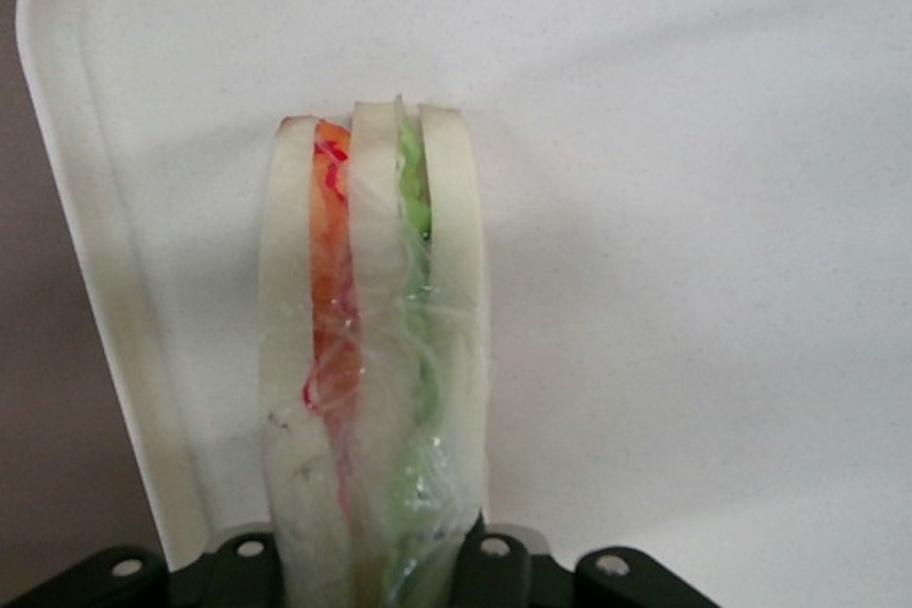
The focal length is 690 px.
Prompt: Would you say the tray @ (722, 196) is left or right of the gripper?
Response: Right

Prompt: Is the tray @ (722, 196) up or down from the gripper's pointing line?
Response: Up

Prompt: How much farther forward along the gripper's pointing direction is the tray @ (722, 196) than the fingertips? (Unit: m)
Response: 0.037 m

